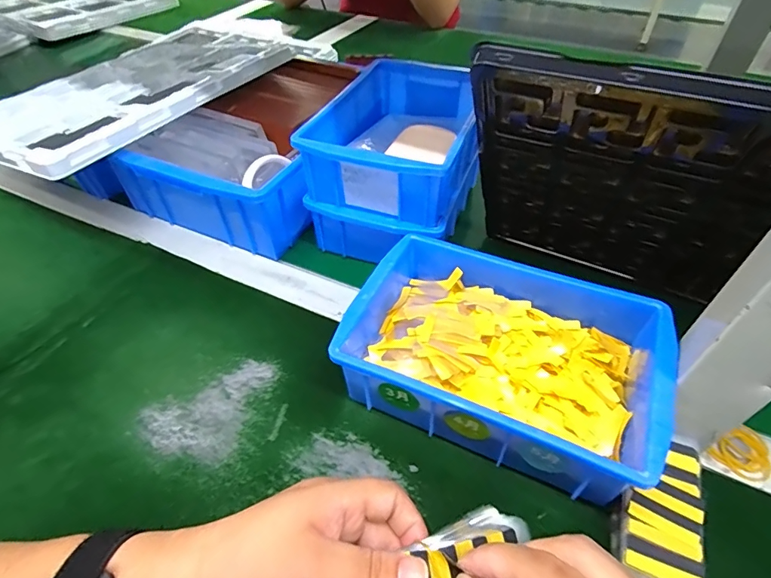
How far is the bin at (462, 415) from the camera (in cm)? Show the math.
Edge pixels: (334, 332), (675, 426)
Actual span ≈ 25.0 cm
Apparent span = √((675 - 334)² + (426 - 332)²) = 354 px
Focal length ≈ 440 px
Distance = focal length · actual span / apparent span = 440 · 25.0 / 354 = 31.1 cm
